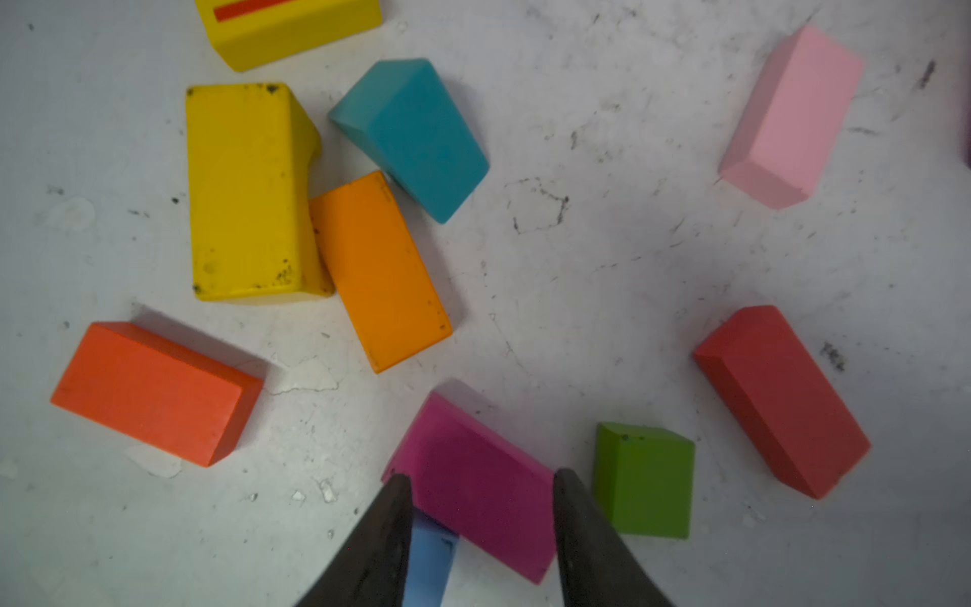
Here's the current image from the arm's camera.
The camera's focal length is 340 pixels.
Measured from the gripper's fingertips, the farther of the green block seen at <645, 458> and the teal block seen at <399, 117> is the teal block.
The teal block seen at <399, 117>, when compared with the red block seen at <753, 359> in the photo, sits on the left.
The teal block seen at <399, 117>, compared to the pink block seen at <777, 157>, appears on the left side in the image.
